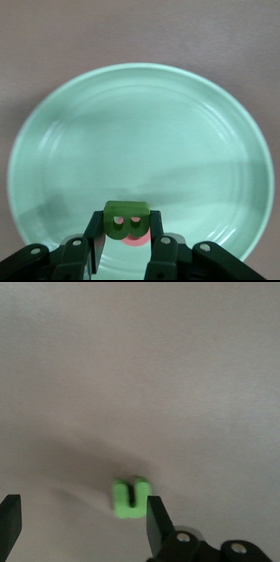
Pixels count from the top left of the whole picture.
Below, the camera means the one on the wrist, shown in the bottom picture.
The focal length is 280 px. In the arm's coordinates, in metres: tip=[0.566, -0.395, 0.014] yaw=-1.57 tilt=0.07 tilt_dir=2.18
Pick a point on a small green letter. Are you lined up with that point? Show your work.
Small green letter: pixel (132, 511)
Spot straight below the gripper: (86, 500)
Error right in the image ~ 0.030 m
Error up in the image ~ -0.003 m
Image right, in the arm's axes = (cos(yaw), sin(yaw)) = (cos(-1.57), sin(-1.57)) = (0.001, -1.000)
Image up, in the arm's axes = (-sin(yaw), cos(yaw)) = (1.000, 0.001)
Move = error right * image right + error up * image up = 0.030 * (0.001, -1.000) + (-0.003) * (1.000, 0.001) = (-0.003, -0.030) m
Target = tip + move = (0.566, -0.395) + (-0.003, -0.030) = (0.563, -0.425) m
Length of the move = sqrt((-0.003)**2 + (-0.030)**2) = 0.030 m
Lined up (within 0.02 m)? 0.030 >= 0.02, so no
